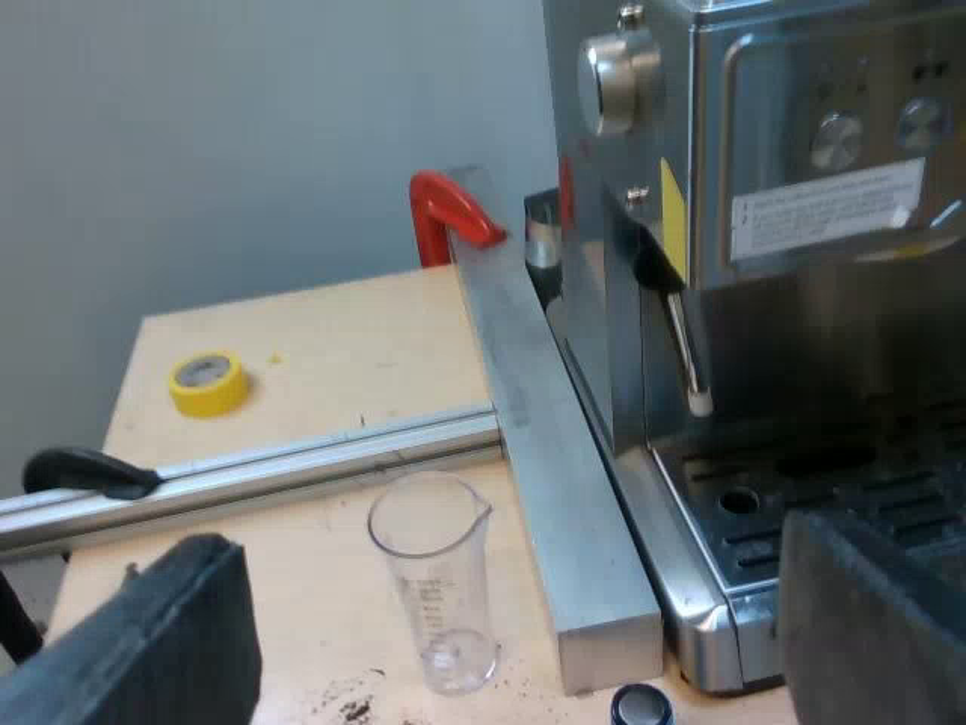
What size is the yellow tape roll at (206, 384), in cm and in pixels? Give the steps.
Real size ≈ 5.6 cm
Opposite edges: (172, 397), (245, 373)
Size in pixels = √((245 − 172)² + (397 − 373)²) = 77 px
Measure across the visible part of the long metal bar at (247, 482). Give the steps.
Real size ≈ 3.5 cm
Opposite edges: (241, 453), (252, 506)
Size in pixels = √((252 − 241)² + (506 − 453)²) = 54 px
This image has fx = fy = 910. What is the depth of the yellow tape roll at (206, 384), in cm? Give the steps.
Depth = focal length × real size / size in pixels = 910 × 5.6 / 77 = 66.2 cm
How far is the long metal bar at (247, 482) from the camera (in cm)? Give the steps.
Depth = focal length × real size / size in pixels = 910 × 3.5 / 54 = 59.0 cm
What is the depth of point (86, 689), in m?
0.080
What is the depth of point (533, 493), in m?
0.510
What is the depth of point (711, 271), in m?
0.329
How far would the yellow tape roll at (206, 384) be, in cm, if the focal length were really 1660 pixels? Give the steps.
Depth = focal length × real size / size in pixels = 1660 × 5.6 / 77 = 120.7 cm
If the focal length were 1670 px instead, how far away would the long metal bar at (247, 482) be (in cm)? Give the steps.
Depth = focal length × real size / size in pixels = 1670 × 3.5 / 54 = 108.2 cm
